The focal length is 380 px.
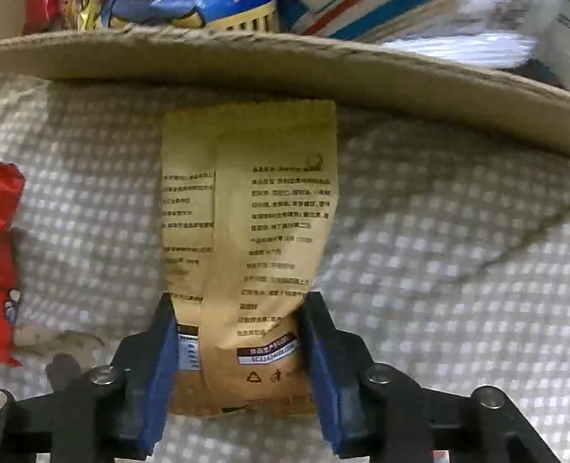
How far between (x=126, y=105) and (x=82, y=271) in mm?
67

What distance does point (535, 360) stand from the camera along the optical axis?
0.335 feet

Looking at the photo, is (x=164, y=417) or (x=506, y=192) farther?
(x=506, y=192)

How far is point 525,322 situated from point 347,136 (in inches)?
3.41

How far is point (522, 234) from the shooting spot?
10.8 cm

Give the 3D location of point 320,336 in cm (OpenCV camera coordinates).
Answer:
(0.9, 2.7, 9.5)

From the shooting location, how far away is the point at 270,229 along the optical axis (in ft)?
0.33

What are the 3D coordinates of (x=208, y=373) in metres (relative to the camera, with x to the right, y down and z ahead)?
(-0.022, 0.042, 0.104)

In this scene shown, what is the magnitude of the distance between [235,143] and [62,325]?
3.71 inches

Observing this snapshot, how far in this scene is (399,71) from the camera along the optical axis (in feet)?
0.23

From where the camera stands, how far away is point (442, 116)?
4.20 inches

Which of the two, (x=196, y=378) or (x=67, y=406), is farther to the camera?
(x=196, y=378)

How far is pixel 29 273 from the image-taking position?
5.00 inches

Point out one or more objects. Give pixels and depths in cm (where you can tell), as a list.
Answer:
- cardboard box (233, 63)
- tan snack packet (248, 241): 10.0 cm

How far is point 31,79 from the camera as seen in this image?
0.14 meters

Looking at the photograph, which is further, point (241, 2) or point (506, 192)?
point (506, 192)

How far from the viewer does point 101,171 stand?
0.13 m

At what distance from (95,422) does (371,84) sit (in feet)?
0.32
